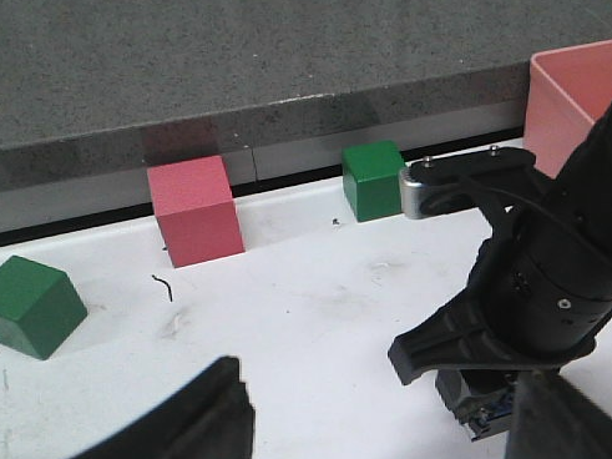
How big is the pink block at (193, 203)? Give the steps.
Real size: about 8.1 cm
Edges: (184, 163), (206, 260)
Size in pixels = sqrt((206 - 184)^2 + (260 - 163)^2) = 99 px
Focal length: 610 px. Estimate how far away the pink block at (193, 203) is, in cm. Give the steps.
Depth = focal length * real size / size in pixels = 610 * 8.1 / 99 = 49.9 cm
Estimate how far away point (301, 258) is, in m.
0.522
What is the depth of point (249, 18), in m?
0.607
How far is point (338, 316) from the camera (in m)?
0.481
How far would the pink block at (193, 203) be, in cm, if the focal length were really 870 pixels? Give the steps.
Depth = focal length * real size / size in pixels = 870 * 8.1 / 99 = 71.2 cm
